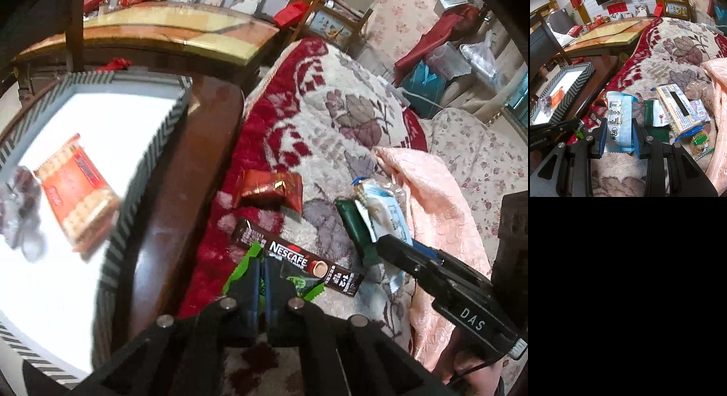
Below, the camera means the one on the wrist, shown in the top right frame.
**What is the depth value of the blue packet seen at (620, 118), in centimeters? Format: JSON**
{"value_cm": 11.2}

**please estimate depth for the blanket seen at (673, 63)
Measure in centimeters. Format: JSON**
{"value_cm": 27.7}

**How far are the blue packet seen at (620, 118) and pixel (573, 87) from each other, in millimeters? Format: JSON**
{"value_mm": 225}

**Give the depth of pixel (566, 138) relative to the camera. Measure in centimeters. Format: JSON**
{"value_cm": 20.8}

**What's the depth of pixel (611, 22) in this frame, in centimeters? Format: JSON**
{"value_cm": 142.3}

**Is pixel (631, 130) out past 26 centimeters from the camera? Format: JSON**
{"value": false}

